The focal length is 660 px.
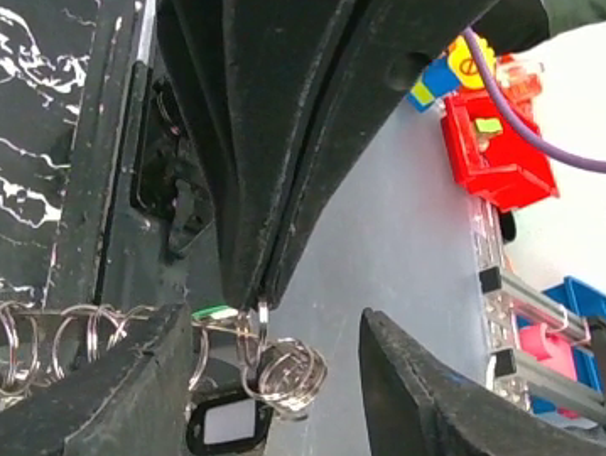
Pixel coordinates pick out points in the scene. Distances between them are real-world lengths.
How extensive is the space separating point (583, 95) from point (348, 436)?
243.1cm

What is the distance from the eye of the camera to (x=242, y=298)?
0.165 metres

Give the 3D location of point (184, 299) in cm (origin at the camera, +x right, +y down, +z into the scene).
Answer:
(-8.4, 5.1, 46.5)

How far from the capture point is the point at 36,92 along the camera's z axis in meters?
0.435

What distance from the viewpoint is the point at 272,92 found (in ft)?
0.402

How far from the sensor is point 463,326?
2.474ft

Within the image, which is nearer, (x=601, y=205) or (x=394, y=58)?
(x=394, y=58)

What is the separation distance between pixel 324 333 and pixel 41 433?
19.59 inches

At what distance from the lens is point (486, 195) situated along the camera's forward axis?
0.912m

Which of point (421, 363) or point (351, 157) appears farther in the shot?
point (351, 157)

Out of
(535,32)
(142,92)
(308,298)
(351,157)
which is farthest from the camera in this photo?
(535,32)

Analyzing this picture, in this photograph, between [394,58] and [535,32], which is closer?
[394,58]

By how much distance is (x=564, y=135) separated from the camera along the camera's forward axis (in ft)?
8.584

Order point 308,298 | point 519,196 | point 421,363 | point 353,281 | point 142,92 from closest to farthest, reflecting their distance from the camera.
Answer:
point 421,363, point 142,92, point 308,298, point 353,281, point 519,196

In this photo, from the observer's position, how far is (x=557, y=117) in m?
2.655

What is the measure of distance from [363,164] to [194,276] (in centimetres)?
29.6

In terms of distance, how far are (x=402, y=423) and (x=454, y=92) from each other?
851mm

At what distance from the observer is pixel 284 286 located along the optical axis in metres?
0.165

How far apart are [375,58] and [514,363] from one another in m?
0.715

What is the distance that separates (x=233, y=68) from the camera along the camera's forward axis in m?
0.117

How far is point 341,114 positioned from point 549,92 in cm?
281.9

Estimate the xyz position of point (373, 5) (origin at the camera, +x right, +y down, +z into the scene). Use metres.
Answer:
(0.011, -0.036, 0.108)

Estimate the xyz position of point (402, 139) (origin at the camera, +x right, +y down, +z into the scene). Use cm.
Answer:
(12.0, -10.7, 80.6)
